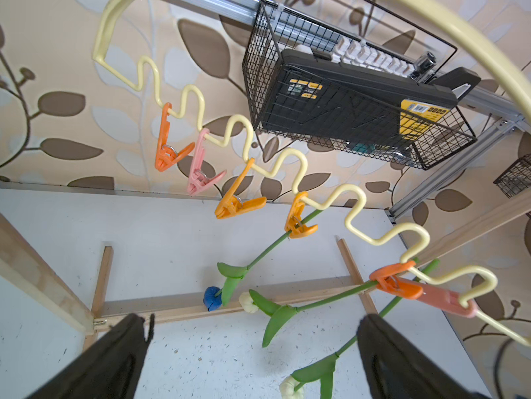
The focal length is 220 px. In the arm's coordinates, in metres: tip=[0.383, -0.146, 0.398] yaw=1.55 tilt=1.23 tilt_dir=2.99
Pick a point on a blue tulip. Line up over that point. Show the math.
Blue tulip: at (212, 298)
Where the gripper would land: (178, 391)
Gap right in the image ≈ 0.027 m
Gap up in the image ≈ 0.118 m
Image right, in the arm's axes = (cos(yaw), sin(yaw)) = (cos(1.55), sin(1.55)) = (0.021, 1.000)
Image up, in the arm's axes = (-sin(yaw), cos(yaw)) = (-1.000, 0.021)
Move = gap right * image right + gap up * image up = 0.027 * (0.021, 1.000) + 0.118 * (-1.000, 0.021) = (-0.117, 0.029) m
New position = tip + move = (0.383, -0.146) + (-0.117, 0.029) = (0.266, -0.117) m
Distance to move = sqrt((-0.117)^2 + 0.029^2) = 0.121 m
Lined up before the move (within 0.02 m)? 0.121 >= 0.02, so no
